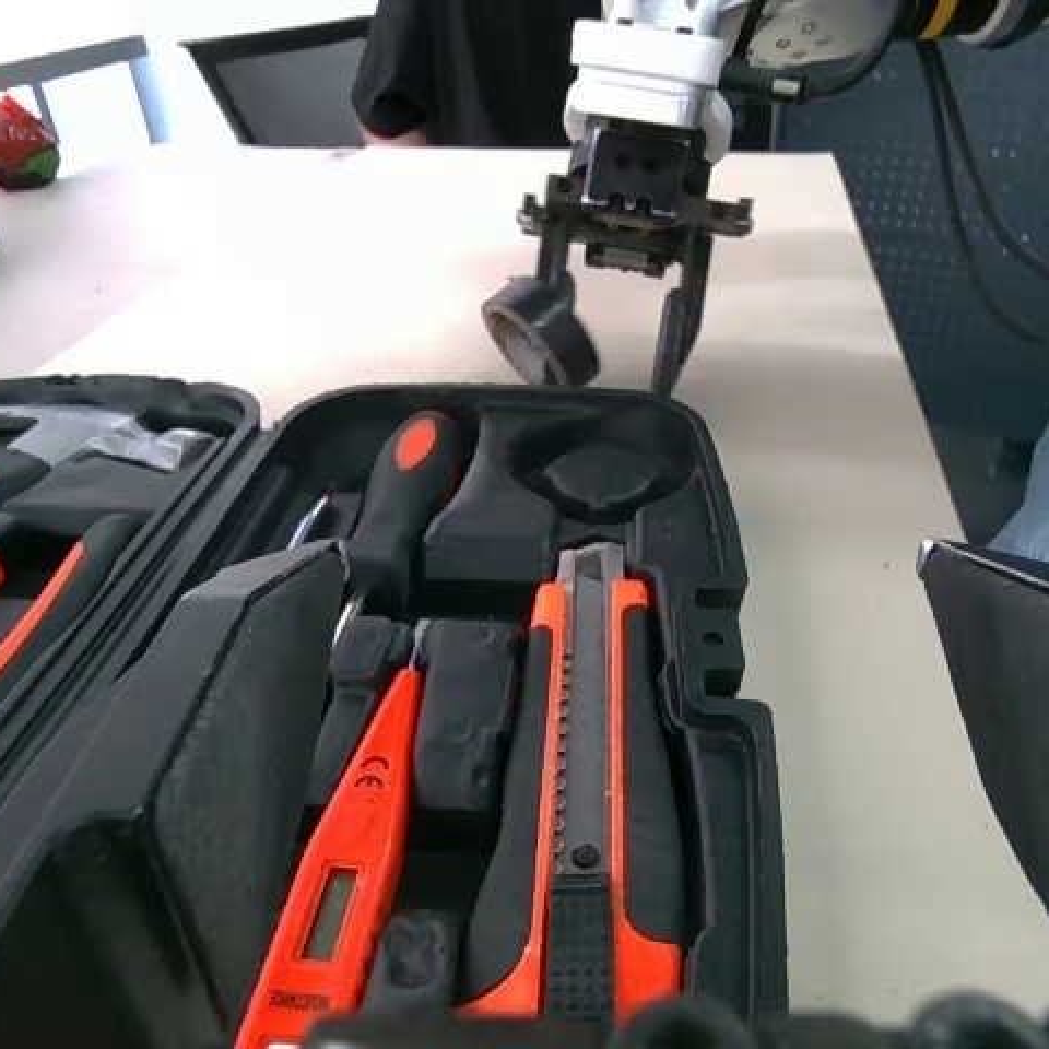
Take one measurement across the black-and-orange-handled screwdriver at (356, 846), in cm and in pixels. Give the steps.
Physical size: about 1.7 cm
Edges: (316, 831), (400, 862)
Size in the image = sqrt((400 - 316)^2 + (862 - 831)^2) = 90 px
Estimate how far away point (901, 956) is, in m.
0.162
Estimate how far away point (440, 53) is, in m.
0.957
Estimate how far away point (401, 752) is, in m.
0.180
